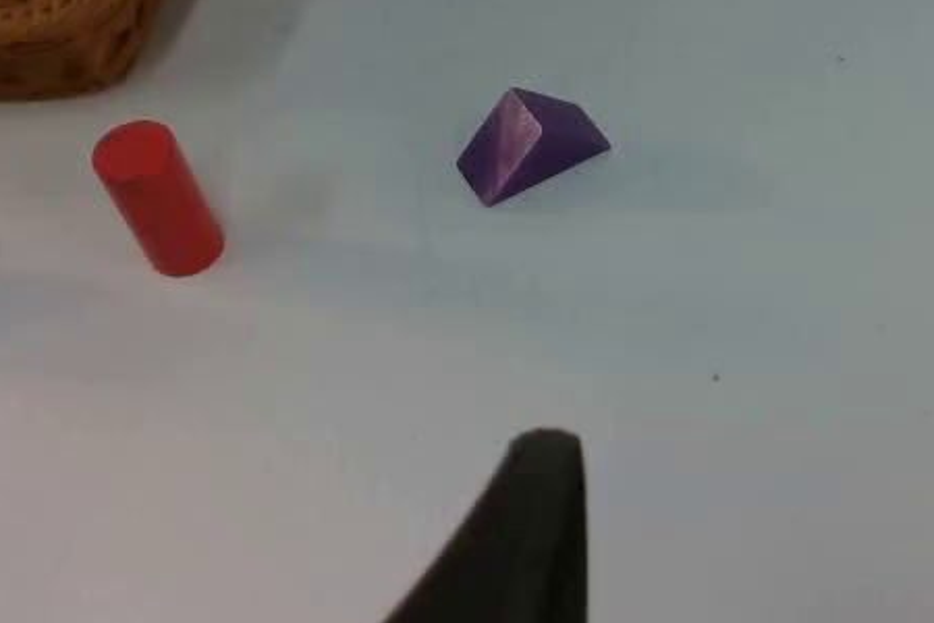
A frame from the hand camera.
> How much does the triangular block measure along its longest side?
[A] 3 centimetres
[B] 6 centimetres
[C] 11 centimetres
[B] 6 centimetres
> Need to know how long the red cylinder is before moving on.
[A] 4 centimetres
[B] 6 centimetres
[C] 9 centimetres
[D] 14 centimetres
[B] 6 centimetres
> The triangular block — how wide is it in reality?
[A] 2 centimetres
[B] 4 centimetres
[B] 4 centimetres
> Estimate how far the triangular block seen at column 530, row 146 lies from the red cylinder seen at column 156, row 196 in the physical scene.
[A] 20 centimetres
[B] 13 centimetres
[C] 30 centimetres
[B] 13 centimetres
